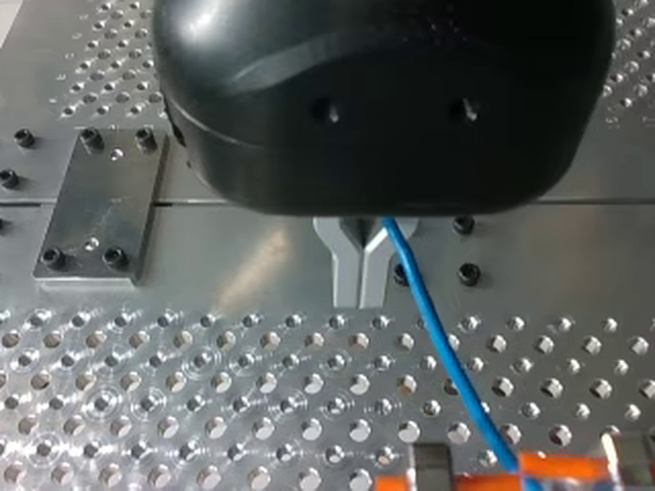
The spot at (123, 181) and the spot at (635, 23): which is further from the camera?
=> the spot at (635, 23)
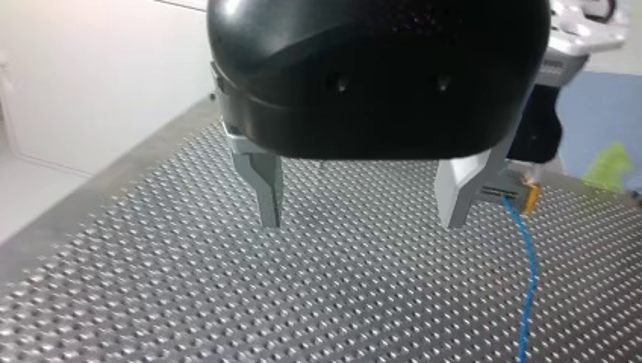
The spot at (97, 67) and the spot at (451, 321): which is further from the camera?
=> the spot at (97, 67)
